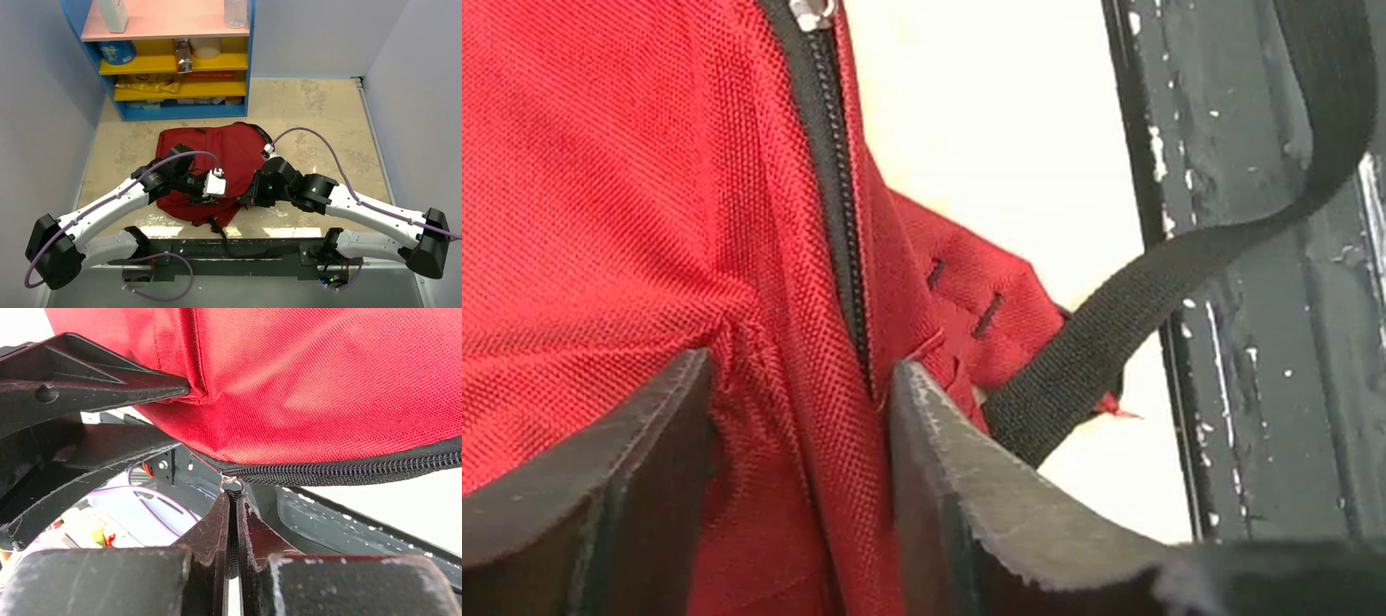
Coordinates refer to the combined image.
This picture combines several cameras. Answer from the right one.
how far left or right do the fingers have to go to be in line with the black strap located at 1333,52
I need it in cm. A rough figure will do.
17 centimetres to the right
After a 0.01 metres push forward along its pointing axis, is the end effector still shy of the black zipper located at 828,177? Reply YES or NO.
YES
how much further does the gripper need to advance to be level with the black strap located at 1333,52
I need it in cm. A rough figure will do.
Approximately 13 centimetres
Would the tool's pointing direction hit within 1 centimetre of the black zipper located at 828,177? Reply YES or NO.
NO
